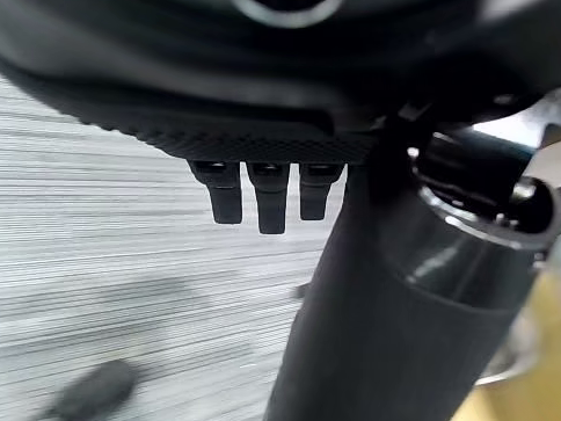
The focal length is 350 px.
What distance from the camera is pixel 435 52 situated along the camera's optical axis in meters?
0.048

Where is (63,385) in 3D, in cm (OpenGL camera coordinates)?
(-29.1, -23.6, -48.4)

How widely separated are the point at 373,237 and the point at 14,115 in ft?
2.152

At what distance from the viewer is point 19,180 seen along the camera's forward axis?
1.755ft

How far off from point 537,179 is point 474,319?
1.15 inches

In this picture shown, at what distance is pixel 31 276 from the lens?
507 millimetres

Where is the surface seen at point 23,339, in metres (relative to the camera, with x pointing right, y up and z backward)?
(-0.339, -0.171, -0.483)

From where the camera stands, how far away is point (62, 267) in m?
0.525

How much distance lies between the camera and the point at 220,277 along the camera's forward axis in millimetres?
616

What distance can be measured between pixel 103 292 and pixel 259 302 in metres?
0.246

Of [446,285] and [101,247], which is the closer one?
[446,285]

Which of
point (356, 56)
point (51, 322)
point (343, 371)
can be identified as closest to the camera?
point (356, 56)

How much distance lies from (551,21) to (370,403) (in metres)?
0.076

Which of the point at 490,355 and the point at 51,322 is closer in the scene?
the point at 490,355

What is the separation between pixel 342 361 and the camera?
76 millimetres

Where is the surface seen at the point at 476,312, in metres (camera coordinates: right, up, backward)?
(0.034, -0.018, -0.059)

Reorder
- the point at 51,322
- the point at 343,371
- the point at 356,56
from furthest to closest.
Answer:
the point at 51,322, the point at 343,371, the point at 356,56

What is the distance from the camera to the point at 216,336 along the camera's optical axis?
0.584 metres

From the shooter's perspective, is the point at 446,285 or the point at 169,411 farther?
the point at 169,411

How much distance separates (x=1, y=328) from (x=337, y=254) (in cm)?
56.8

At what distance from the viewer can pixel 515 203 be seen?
63 mm

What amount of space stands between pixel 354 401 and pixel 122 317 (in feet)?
1.763

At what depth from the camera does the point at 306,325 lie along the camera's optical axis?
0.085m
